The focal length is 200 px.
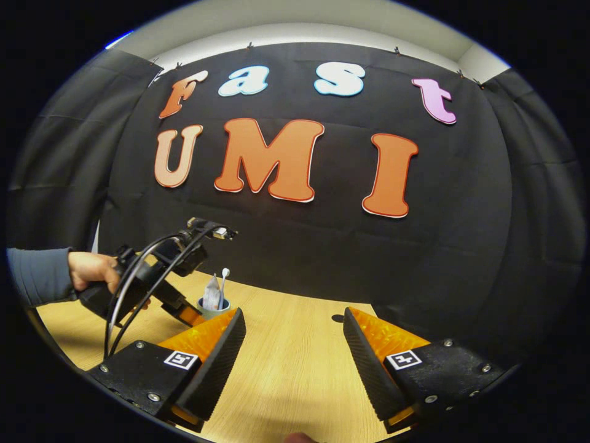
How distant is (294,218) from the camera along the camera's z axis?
2.034 feet

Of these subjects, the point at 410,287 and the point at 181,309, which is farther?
the point at 410,287

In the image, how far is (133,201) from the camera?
2.288 feet

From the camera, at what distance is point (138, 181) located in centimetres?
70.3

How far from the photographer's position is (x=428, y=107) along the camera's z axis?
457 millimetres

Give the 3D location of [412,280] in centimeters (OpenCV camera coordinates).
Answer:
(40.5, 22.7, 56.1)

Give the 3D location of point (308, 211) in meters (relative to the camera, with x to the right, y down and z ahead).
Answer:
(0.041, -0.036, 0.608)

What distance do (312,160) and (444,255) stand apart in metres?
0.576

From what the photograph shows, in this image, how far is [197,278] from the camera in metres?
0.646

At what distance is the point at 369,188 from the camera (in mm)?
557

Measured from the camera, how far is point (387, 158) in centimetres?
52.4

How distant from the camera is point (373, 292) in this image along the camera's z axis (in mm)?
602

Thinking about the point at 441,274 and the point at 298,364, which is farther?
the point at 441,274

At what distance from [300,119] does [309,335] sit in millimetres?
720

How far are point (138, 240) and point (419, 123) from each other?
129.5 centimetres

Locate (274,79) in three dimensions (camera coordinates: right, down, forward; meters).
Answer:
(-0.079, -0.629, 0.570)

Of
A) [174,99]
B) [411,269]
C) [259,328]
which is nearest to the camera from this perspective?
[259,328]

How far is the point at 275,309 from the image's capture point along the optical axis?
52.7cm

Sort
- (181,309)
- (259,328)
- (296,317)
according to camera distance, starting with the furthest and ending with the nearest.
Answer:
(296,317) > (259,328) > (181,309)

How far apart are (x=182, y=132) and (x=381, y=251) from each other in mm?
940

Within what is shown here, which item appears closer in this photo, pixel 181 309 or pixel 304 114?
pixel 181 309

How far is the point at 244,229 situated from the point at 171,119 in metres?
0.714

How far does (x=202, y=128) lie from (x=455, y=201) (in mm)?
980
